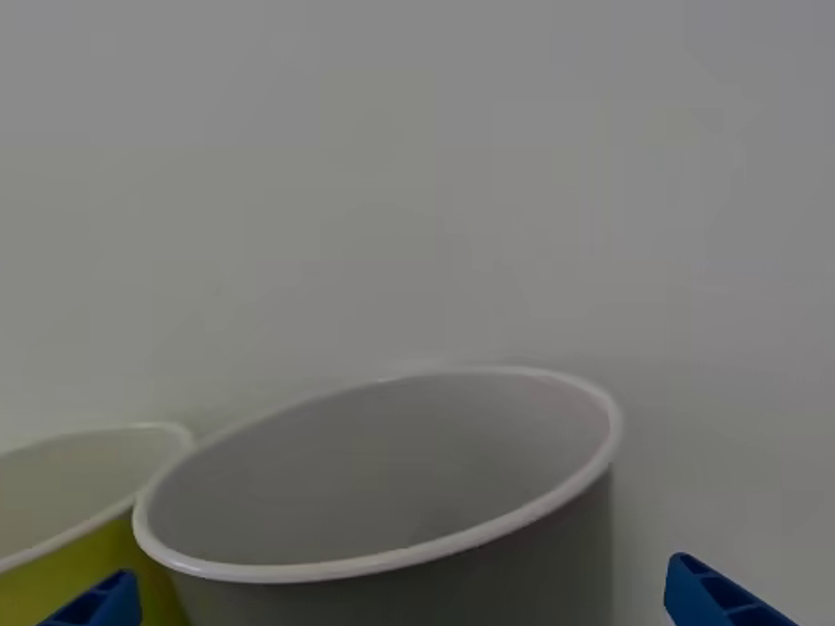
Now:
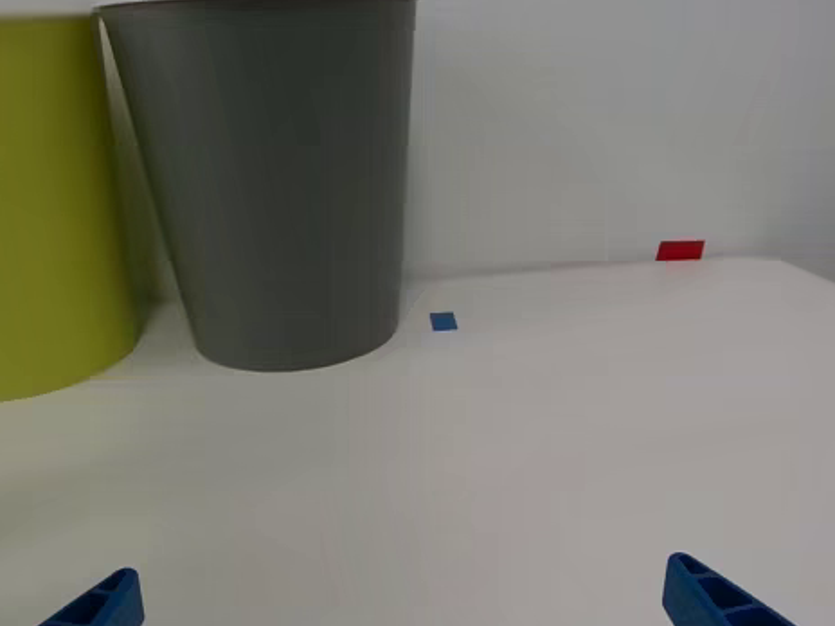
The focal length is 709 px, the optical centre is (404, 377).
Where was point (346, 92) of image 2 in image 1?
out of view
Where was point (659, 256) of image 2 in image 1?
out of view
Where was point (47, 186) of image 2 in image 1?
out of view
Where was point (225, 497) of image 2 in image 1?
out of view
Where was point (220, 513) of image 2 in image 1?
out of view
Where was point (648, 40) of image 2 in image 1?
out of view
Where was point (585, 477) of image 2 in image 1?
out of view
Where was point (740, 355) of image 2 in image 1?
out of view
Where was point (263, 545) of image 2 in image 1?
out of view
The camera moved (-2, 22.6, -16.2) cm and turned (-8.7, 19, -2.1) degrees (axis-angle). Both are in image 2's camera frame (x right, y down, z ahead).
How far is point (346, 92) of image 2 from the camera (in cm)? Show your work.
Match in image 1: out of view, so can't triangulate
Depth by eye ≈ 41.0 cm
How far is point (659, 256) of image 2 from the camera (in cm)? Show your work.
Match in image 1: out of view, so can't triangulate
Depth by eye ≈ 66.5 cm
